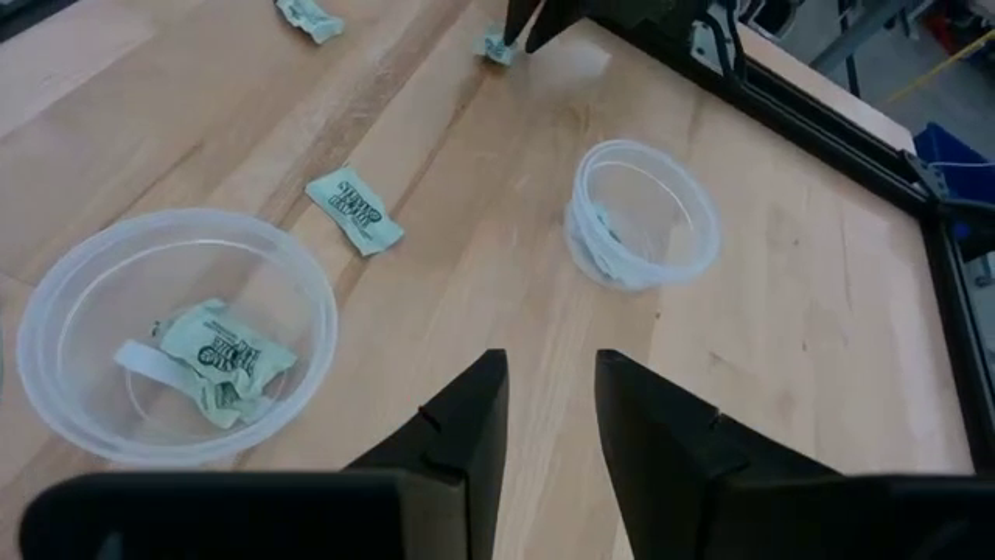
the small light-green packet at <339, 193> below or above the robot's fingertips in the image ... above
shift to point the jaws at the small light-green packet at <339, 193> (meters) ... 0.108 left; 0.001 up
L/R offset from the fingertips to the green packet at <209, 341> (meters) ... 0.146 left
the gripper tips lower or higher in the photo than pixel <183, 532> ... higher
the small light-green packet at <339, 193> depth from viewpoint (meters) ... 0.302
